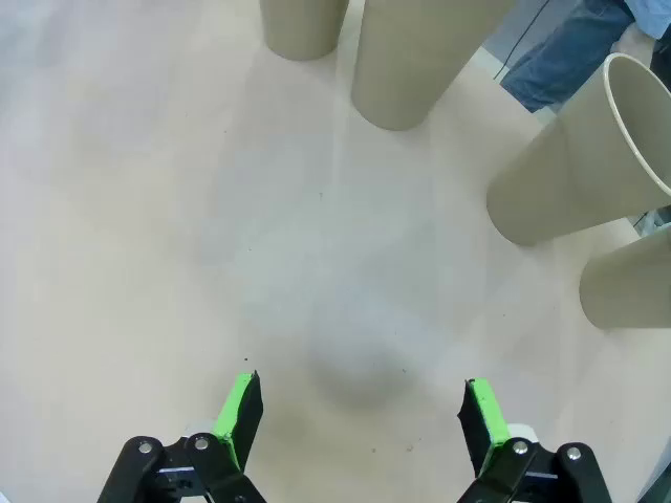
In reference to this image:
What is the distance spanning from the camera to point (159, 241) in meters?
0.252

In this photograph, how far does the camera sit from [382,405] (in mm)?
250

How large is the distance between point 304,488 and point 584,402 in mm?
244

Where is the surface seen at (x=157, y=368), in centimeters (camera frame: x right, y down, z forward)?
(-12.5, 7.5, 23.7)

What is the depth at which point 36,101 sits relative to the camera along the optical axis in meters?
0.259

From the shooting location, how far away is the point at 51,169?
0.822ft

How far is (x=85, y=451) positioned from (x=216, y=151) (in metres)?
0.255

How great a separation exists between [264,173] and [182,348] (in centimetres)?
13.8

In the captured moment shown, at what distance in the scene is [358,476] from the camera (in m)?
0.239

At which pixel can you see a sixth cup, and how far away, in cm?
(629, 283), 22.2 cm

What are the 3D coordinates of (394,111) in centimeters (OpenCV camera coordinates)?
(4.2, -10.8, 25.5)

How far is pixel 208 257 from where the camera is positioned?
25.4 cm

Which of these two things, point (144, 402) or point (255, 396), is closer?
point (255, 396)

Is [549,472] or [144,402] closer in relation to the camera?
[549,472]

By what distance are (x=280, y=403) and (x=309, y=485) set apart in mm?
65

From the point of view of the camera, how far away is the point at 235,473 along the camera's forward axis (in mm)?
77

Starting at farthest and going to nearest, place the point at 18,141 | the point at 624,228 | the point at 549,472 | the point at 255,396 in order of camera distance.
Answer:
1. the point at 624,228
2. the point at 18,141
3. the point at 255,396
4. the point at 549,472

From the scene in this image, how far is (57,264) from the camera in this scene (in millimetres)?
239
